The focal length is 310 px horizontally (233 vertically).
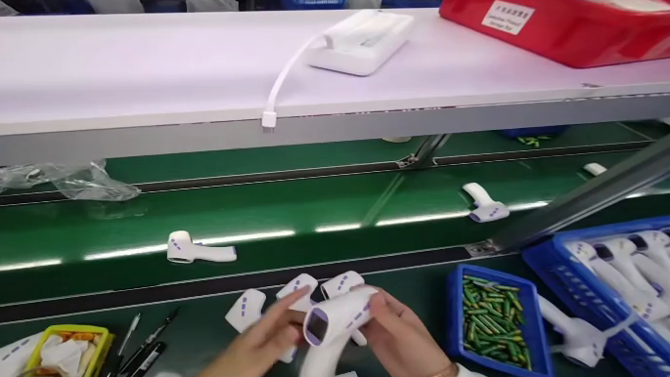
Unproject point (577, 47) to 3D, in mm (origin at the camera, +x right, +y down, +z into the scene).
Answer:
(226, -181, 346)

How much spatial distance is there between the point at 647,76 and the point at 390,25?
0.258 m

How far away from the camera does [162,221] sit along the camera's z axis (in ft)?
3.720

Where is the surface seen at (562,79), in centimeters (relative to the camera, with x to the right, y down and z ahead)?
(20.4, -13.5, 33.1)

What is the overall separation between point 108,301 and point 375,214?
3.178 feet

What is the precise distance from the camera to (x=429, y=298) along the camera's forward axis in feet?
2.323

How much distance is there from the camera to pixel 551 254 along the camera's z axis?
0.721 m

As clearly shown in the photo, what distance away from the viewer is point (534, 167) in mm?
1396

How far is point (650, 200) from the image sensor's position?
186.1 cm

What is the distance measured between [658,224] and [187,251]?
42.55 inches

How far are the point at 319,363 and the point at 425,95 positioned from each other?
13.46 inches

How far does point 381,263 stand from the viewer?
69.6 centimetres

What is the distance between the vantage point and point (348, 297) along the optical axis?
0.314 metres

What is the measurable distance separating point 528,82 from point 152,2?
4840 mm

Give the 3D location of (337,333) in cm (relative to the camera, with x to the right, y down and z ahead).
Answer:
(0.0, 17.9, 29.5)

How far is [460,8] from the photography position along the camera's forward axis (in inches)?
16.39

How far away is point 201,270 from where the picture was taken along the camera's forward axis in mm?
593
